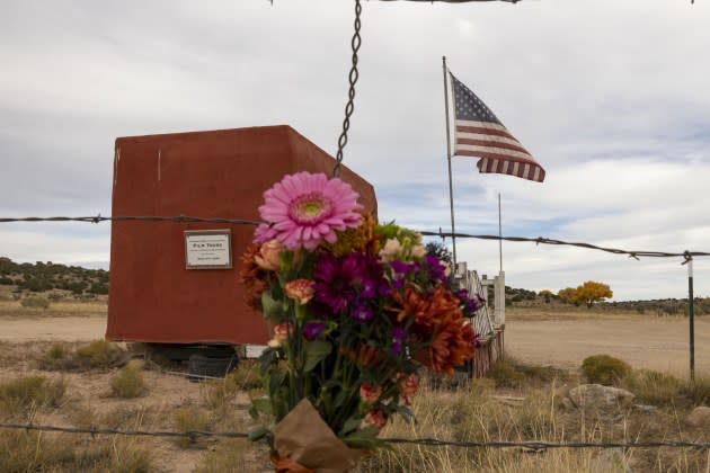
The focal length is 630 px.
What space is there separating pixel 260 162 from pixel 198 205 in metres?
1.10

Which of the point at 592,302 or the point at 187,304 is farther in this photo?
the point at 592,302

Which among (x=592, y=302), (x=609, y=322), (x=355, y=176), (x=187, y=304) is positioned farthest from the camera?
(x=592, y=302)

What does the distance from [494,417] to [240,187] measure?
16.0ft

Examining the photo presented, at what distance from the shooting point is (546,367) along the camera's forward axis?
10.5m

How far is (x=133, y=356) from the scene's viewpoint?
31.2 feet

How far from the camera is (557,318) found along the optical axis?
27.3 m

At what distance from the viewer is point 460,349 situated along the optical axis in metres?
1.51

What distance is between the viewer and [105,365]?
9.47 m

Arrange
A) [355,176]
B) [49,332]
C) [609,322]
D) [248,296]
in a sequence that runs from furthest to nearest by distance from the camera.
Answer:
1. [609,322]
2. [49,332]
3. [355,176]
4. [248,296]

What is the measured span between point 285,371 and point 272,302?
0.67 feet

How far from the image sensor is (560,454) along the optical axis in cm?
345

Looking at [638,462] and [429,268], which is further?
[638,462]

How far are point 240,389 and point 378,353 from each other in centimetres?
627

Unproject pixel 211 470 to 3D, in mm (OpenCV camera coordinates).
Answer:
(-930, 1514, 4086)

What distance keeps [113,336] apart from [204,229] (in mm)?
2247

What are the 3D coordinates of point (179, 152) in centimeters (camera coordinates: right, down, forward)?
(-250, -120, 899)

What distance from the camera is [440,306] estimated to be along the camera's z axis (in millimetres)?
1468

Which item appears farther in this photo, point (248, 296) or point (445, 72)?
point (445, 72)

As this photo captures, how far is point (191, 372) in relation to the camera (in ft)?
28.6

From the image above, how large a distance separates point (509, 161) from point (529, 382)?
314cm

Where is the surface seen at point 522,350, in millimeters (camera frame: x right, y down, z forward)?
(3558, 2432, 13414)

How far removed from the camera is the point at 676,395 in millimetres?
6871
